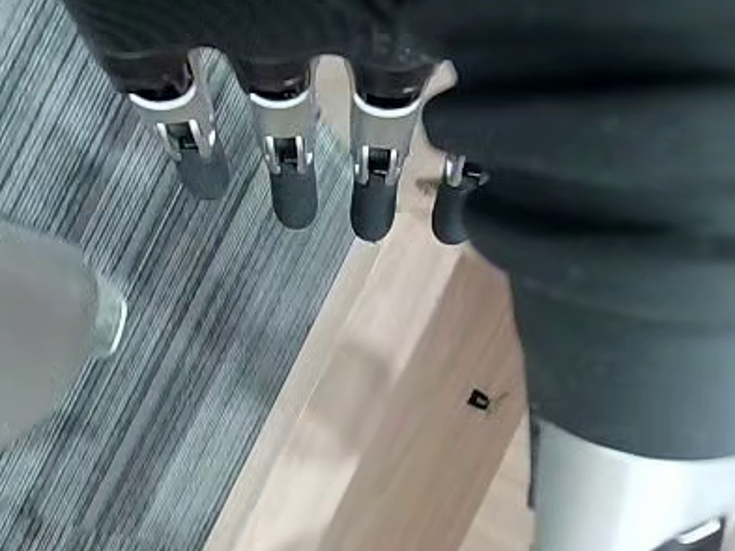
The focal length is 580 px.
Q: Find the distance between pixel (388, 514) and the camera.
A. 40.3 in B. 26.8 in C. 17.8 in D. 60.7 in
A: B
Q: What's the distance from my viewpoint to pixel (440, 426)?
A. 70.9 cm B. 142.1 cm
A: A
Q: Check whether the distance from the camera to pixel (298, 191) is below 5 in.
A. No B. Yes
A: A
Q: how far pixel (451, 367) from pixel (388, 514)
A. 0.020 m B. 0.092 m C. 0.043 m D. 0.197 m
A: D
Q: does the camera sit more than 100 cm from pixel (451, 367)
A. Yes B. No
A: B
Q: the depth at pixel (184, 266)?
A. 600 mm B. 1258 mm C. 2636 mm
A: A
